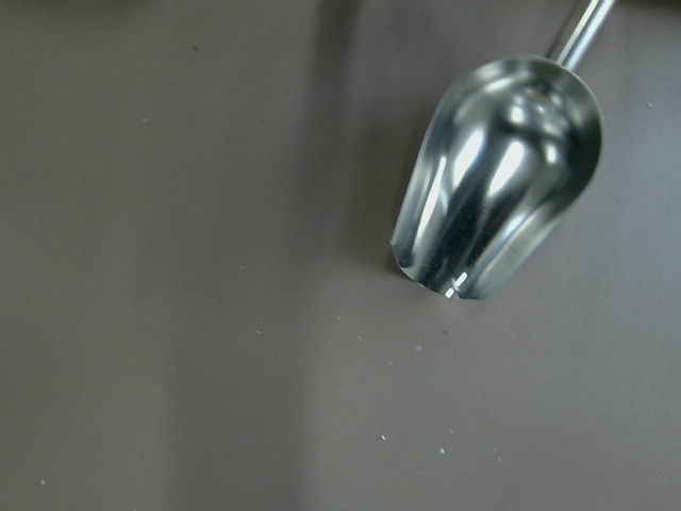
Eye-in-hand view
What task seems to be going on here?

No clear task can be made out, though the camera may be getting ready to pick up or use the item in view.

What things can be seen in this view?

A shiny metal scoop with a handle is lying on a dull grey-brown surface dotted with small pale specks.

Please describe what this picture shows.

The picture looks down at a shiny metal scoop resting toward the upper right of a plain grey-brown surface with scattered pale specks and soft shadows.

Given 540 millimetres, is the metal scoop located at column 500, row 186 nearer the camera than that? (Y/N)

Y.

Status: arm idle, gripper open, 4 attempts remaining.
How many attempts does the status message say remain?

The status message says 4 attempts remain.

